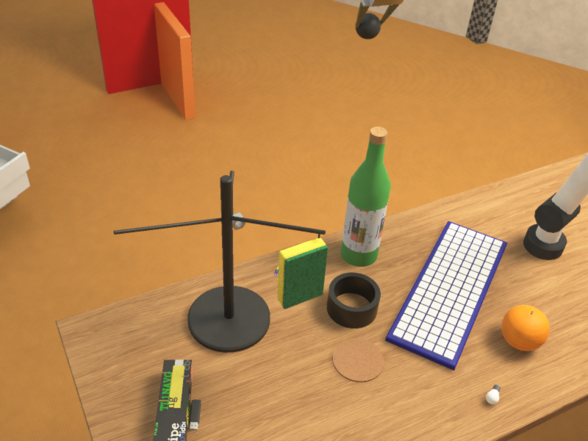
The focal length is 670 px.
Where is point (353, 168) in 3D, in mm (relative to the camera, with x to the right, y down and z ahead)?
(255, -220, 2871)

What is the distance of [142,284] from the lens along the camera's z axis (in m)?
2.33

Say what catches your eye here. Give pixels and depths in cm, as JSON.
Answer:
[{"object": "keyboard", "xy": [447, 295], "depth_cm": 128.1}, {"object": "USB stick", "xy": [195, 414], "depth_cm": 107.9}, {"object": "coaster", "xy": [358, 360], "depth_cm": 117.6}, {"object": "bulb", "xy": [493, 395], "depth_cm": 111.8}]

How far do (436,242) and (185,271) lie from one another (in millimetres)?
1209

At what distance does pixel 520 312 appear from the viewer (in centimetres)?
118.5

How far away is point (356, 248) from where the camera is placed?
51.86 inches

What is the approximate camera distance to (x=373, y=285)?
1.25m

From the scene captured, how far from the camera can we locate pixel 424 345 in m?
1.19

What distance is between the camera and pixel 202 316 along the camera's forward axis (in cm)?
121.8

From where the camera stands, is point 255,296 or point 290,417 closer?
point 290,417

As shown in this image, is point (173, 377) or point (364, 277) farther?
point (364, 277)

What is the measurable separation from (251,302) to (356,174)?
305 mm

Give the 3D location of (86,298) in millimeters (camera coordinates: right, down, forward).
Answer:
(-700, 261, 2275)

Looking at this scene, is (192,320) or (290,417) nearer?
(290,417)

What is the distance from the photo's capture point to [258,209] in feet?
8.70

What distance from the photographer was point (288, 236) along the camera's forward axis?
8.350 feet

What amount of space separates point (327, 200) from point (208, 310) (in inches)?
60.20

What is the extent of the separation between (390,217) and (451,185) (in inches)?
56.59
